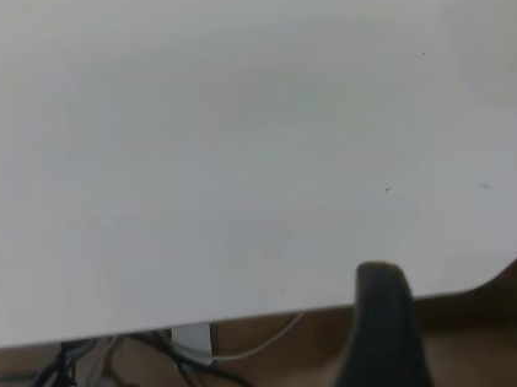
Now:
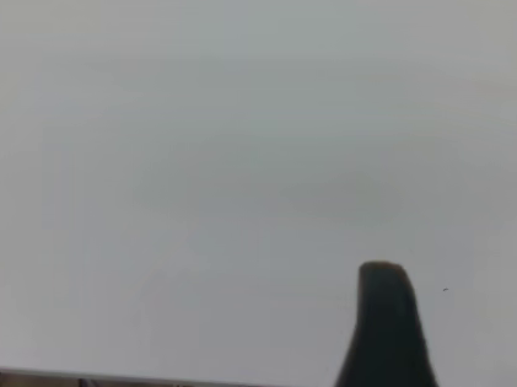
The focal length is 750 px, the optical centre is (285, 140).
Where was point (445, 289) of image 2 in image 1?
[388, 188]
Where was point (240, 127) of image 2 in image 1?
[147, 55]
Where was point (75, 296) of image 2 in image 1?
[9, 269]
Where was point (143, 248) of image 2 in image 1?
[70, 206]
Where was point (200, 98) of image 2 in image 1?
[98, 31]
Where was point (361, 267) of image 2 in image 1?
[300, 182]
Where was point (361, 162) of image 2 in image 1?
[283, 71]
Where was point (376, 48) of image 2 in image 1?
out of view
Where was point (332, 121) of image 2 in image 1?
[244, 31]
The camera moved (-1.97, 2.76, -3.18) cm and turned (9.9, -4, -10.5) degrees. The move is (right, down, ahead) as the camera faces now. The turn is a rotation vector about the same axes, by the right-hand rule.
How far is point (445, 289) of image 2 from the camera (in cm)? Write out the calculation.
Match in image 1: (388, 188)
Lens distortion: small
With the camera's turn undone = (388, 188) rotated by (-9.9, 4, 10.5) degrees = (422, 346)
Disparity in y = 346 - 289 = 57 px
Pixels from centre = 346 - 140 = 206 px
Depth = (focal length * move down - pixels from centre * move ahead) / disparity = (750 * 2.76 - 206 * (-3.18)) / 57 = (2070 - (-655.08)) / 57 = 2725.08 / 57 = 47.8 cm
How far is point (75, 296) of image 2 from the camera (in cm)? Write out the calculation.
Match in image 1: (9, 269)
Lens distortion: small
With the camera's turn undone = (9, 269) rotated by (-9.9, 4, 10.5) degrees = (26, 353)
Disparity in y = 353 - 296 = 57 px
Pixels from centre = 353 - 140 = 213 px
Depth = (focal length * move down - pixels from centre * move ahead) / disparity = (750 * 2.76 - 213 * (-3.18)) / 57 = (2070 - (-677.34)) / 57 = 2747.34 / 57 = 48.2 cm
